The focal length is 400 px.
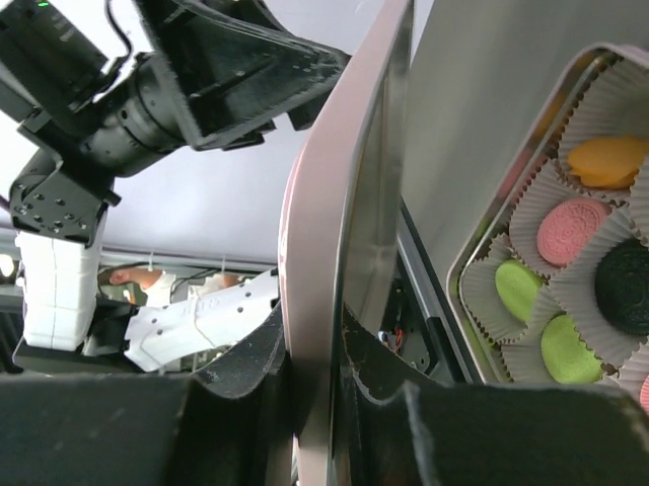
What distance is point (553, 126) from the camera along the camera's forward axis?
0.735ft

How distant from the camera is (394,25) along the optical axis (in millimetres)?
123

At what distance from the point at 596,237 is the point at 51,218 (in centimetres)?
36.4

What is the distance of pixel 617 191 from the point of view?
0.646ft

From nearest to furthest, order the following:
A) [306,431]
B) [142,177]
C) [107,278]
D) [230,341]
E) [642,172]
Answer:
1. [306,431]
2. [642,172]
3. [230,341]
4. [142,177]
5. [107,278]

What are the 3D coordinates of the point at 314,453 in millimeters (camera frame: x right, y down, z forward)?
(-2, 52, 100)

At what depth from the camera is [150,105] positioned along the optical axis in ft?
0.813

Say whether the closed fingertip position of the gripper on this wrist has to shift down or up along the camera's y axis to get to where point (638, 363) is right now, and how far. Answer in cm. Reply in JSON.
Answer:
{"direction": "down", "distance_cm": 3.2}

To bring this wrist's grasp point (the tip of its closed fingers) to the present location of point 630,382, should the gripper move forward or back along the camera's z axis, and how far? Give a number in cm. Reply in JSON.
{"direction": "forward", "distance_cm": 2.8}

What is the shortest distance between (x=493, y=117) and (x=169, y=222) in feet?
2.011

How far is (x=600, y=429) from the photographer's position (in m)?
0.032

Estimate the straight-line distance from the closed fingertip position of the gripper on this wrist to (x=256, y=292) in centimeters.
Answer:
29.2

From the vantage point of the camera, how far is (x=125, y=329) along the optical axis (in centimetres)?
44.1

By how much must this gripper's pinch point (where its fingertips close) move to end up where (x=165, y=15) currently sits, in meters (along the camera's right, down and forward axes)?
(-0.074, -0.133, 0.043)

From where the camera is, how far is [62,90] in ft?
0.814

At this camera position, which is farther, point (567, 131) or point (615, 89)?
point (567, 131)

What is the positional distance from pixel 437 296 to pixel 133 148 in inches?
12.73

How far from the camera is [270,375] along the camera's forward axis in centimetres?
7.4

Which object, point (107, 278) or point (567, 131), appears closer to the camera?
point (567, 131)

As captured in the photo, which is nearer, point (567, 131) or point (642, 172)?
point (642, 172)

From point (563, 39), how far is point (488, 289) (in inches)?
7.24

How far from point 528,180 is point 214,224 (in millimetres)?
634

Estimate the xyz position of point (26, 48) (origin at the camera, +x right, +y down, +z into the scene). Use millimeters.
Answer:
(-174, -116, 231)

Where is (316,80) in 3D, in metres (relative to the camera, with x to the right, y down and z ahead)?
(-0.003, -0.078, 0.185)

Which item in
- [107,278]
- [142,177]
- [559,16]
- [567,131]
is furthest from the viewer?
[107,278]

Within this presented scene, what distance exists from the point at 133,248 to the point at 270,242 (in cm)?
27.5

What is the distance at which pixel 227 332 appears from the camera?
1.399 feet
